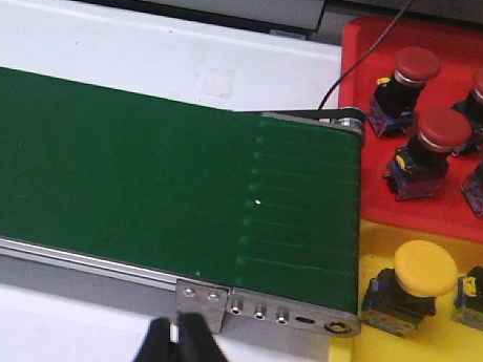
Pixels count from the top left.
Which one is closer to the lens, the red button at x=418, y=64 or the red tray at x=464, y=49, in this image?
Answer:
That's the red button.
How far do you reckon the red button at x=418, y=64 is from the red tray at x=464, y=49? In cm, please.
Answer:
Roughly 14.1 centimeters.
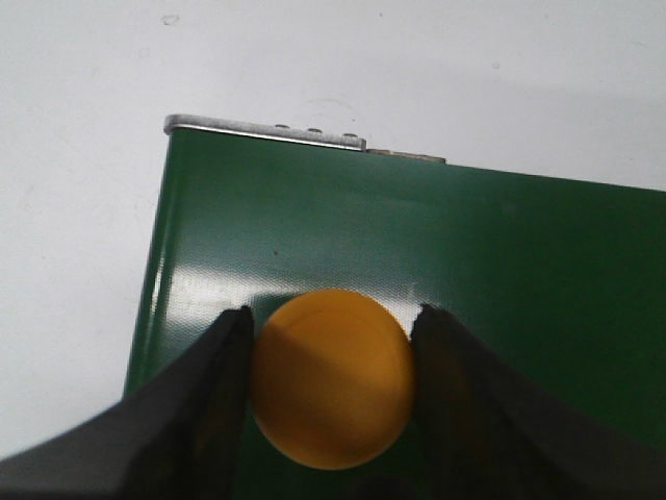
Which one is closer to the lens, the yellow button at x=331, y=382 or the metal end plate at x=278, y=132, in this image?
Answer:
That's the yellow button.
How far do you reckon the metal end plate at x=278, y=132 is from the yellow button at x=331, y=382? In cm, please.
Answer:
Roughly 11.4 centimeters.
